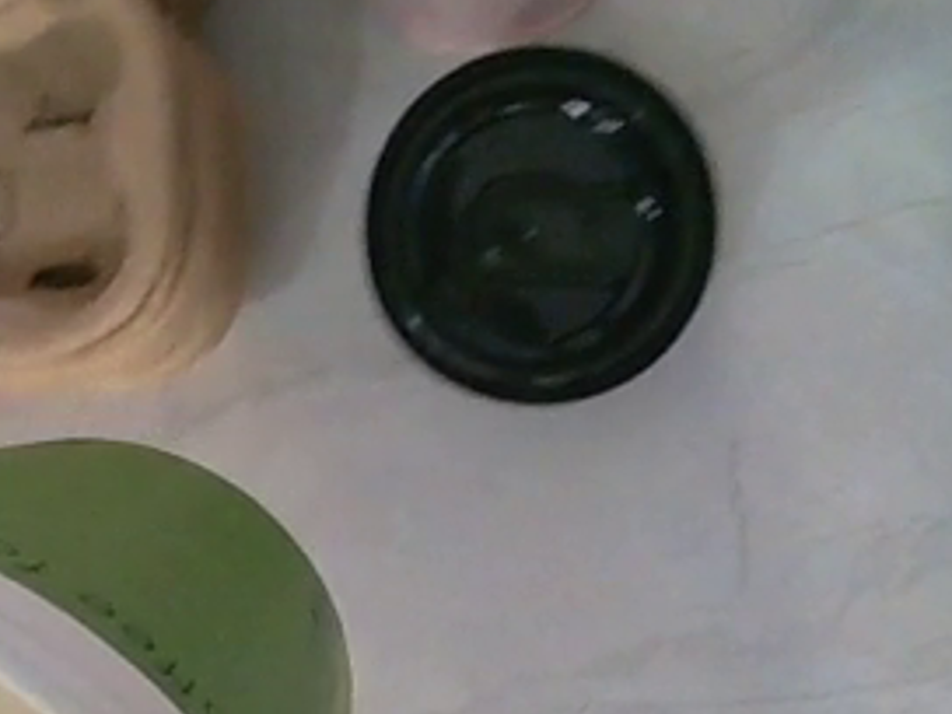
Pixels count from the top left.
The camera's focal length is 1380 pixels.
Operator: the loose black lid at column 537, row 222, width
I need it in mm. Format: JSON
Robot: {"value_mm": 89}
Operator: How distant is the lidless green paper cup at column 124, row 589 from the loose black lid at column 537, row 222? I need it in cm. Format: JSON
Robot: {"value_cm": 30.4}
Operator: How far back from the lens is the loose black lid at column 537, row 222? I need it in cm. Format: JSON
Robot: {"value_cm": 37.1}
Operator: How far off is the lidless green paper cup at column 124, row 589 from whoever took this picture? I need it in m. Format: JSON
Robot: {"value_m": 0.092}
